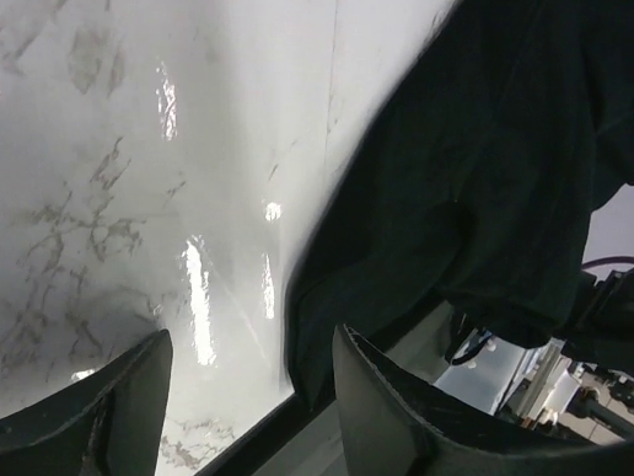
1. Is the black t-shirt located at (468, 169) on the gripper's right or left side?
right
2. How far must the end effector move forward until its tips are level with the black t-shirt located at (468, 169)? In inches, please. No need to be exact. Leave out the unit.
4
